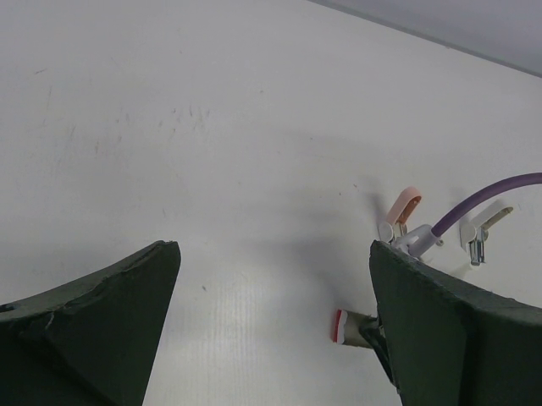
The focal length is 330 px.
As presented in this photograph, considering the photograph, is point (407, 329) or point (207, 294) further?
point (207, 294)

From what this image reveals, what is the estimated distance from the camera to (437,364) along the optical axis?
0.084 meters

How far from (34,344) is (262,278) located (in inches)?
12.50

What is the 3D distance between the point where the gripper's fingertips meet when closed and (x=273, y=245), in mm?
240

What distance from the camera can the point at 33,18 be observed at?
360 mm

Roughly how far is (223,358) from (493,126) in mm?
580

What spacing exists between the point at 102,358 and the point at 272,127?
36.9cm

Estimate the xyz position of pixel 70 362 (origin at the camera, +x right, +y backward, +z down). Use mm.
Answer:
(-46, -74, 35)

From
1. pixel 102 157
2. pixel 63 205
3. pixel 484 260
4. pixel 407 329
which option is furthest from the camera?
pixel 484 260

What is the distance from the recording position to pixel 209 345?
339mm

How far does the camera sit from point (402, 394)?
10.9 centimetres

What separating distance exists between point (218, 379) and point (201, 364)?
0.075 feet

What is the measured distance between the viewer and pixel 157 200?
1.170 ft

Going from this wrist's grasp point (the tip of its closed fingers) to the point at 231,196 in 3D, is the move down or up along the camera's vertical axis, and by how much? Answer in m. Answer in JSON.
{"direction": "up", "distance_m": 0.029}

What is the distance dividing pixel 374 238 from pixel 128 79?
36.0cm

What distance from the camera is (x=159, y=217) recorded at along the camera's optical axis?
0.353 metres

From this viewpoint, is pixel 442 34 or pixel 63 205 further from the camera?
pixel 442 34

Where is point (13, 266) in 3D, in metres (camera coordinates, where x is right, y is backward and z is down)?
(-0.235, -0.300, 0.055)

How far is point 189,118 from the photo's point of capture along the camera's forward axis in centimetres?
39.1

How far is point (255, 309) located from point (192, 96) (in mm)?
261

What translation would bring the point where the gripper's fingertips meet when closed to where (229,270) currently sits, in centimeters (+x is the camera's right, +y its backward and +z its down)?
(-4.5, -21.4, 5.2)

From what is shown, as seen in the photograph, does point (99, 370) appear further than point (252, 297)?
No

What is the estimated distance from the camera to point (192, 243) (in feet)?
1.173

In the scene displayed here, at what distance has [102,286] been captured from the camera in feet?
0.298

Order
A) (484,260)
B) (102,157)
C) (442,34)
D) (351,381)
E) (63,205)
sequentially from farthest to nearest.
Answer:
1. (442,34)
2. (484,260)
3. (351,381)
4. (102,157)
5. (63,205)

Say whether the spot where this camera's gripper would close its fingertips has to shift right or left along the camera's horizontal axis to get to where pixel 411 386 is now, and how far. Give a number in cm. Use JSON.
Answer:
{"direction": "right", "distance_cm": 4.3}

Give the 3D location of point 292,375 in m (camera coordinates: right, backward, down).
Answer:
(0.023, -0.359, 0.184)
